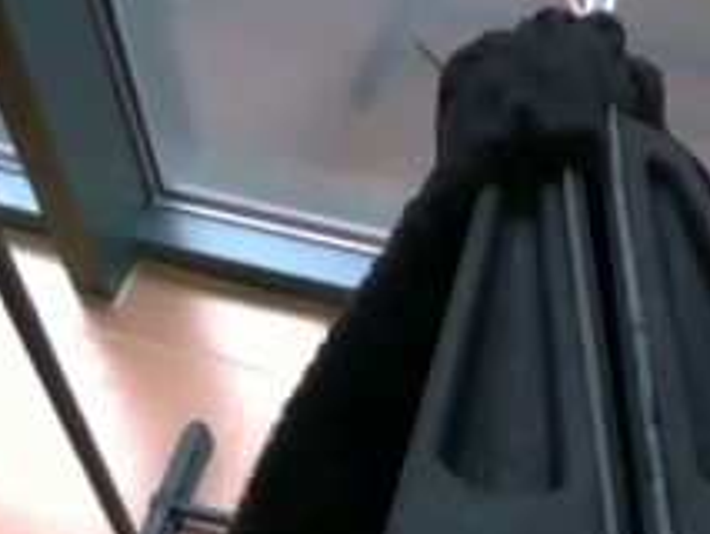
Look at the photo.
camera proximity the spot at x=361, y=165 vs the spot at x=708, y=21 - The spot at x=708, y=21.
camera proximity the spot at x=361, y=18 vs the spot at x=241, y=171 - The spot at x=361, y=18.
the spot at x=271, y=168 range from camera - 5 ft.
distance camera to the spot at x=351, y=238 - 5 ft.
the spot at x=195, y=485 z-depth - 5 ft.
